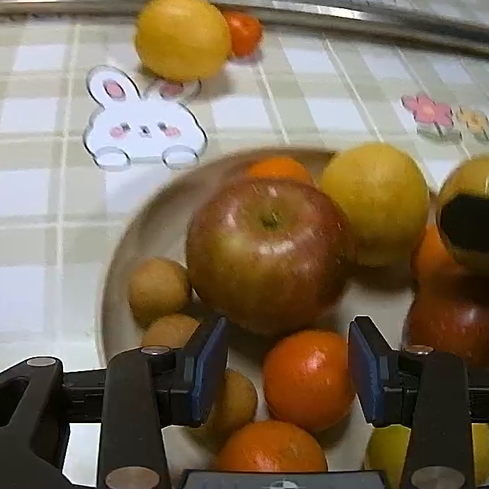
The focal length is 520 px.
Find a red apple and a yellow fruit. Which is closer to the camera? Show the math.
Red apple: at (269, 247), depth ≈ 18.0 cm
Yellow fruit: at (377, 184), depth ≈ 22.3 cm
Compare the depths: 18.0 < 22.3
Answer: red apple
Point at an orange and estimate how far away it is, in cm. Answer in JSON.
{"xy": [308, 388], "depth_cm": 16.5}
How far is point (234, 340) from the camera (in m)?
0.211
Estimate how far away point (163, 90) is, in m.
0.320
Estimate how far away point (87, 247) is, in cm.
23.1
